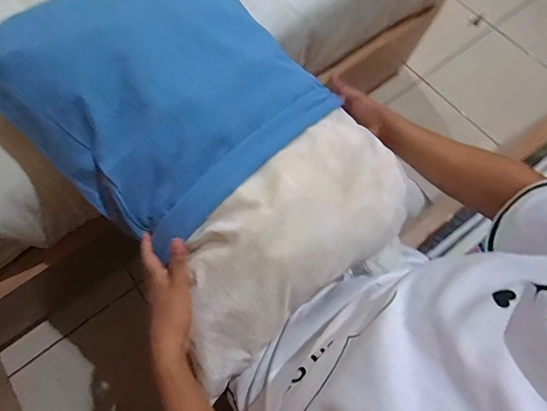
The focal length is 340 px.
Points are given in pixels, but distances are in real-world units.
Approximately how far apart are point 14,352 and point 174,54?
0.99 m

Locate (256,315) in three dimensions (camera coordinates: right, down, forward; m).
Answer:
(-0.022, 0.128, 0.408)

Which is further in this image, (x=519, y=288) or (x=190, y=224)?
(x=190, y=224)

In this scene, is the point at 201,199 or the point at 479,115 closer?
the point at 201,199

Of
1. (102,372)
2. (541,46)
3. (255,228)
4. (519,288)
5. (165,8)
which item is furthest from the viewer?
(541,46)

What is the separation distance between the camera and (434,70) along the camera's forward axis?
5.060ft

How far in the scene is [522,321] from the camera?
0.24 metres

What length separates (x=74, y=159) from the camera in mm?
441

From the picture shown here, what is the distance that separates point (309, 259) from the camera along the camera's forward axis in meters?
0.41

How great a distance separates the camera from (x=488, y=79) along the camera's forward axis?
4.895ft

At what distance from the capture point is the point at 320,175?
1.358ft

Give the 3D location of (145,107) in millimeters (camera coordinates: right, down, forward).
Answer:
(-168, -129, 425)

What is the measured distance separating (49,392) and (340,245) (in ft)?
3.34

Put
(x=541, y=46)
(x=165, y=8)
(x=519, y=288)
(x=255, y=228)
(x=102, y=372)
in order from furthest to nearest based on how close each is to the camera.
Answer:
(x=541, y=46) > (x=102, y=372) > (x=165, y=8) > (x=255, y=228) > (x=519, y=288)

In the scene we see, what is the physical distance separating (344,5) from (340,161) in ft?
1.52

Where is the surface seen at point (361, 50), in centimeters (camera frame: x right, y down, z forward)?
(23.2, -41.6, 91.9)

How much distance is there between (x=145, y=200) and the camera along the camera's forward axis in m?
0.43

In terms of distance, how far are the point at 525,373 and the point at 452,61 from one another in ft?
5.19

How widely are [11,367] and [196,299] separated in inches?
34.52

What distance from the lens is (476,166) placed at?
0.46m

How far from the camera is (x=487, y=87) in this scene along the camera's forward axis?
1.51m

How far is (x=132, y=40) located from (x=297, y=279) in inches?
15.54

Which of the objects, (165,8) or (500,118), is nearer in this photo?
(165,8)
